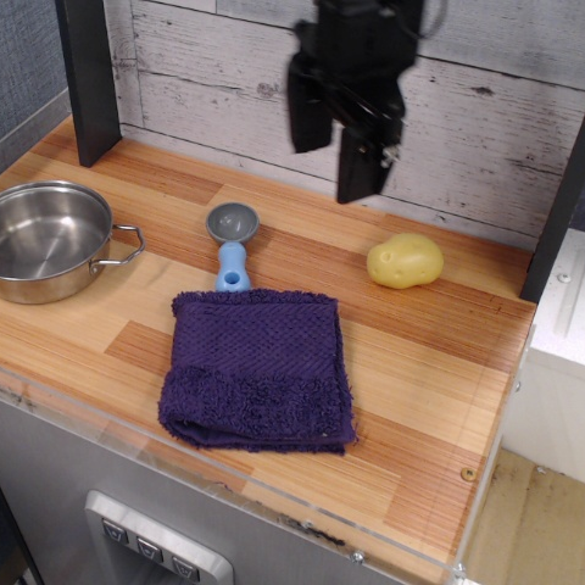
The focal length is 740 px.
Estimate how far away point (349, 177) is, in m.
0.39
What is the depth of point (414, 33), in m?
0.37
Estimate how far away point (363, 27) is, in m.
0.35
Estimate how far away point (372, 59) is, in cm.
36.8
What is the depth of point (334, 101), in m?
0.39
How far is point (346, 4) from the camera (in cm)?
33.9
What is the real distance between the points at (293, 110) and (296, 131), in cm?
1.3
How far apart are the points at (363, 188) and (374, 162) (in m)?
0.02
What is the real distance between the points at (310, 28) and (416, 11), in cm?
6.9
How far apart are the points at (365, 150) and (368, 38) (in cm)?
5.3
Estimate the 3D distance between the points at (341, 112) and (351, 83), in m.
0.02
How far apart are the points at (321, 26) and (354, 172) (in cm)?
7.4
